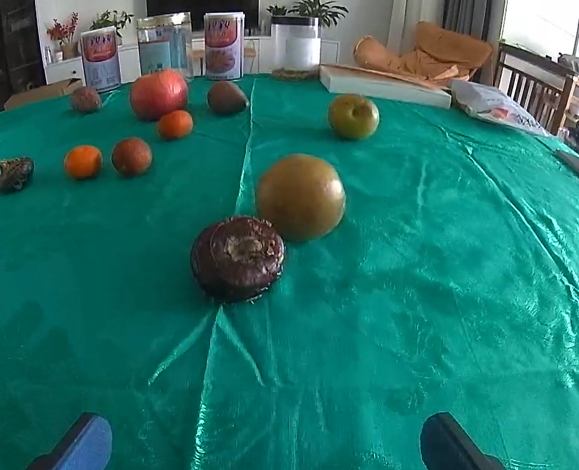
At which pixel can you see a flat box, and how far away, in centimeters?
(384, 83), 52.8 centimeters

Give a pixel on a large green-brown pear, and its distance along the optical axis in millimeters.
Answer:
[302, 197], 189 millimeters

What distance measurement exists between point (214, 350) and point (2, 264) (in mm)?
160

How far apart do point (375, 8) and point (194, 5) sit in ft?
4.540

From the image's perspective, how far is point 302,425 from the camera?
0.119 meters

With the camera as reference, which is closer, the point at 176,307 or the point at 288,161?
the point at 176,307

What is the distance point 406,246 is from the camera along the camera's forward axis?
0.214 meters

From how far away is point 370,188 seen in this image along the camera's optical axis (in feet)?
0.889

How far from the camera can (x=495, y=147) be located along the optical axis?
42.2cm

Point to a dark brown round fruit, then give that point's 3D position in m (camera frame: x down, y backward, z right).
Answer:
(238,258), at (0.010, -0.161, -0.022)

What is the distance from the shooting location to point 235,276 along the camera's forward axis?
0.158 m

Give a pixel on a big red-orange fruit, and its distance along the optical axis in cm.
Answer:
[159,93], 36.4 cm

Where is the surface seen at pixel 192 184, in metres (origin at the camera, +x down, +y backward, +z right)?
(-0.038, -0.261, -0.069)

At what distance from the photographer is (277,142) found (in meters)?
0.336

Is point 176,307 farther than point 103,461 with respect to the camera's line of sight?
Yes

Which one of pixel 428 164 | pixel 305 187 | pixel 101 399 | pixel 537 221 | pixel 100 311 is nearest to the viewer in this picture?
pixel 101 399

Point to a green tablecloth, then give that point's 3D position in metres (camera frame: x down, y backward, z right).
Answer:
[437,318], at (0.038, -0.167, 0.074)

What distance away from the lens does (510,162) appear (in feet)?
1.262

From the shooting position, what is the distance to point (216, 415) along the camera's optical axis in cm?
11.9

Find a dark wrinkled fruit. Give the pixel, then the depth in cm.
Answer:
[13,173], 25.2 cm

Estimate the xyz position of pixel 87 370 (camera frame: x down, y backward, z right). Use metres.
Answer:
(0.053, -0.129, -0.084)

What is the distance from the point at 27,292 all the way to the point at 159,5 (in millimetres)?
3014

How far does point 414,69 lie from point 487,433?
92.26 inches
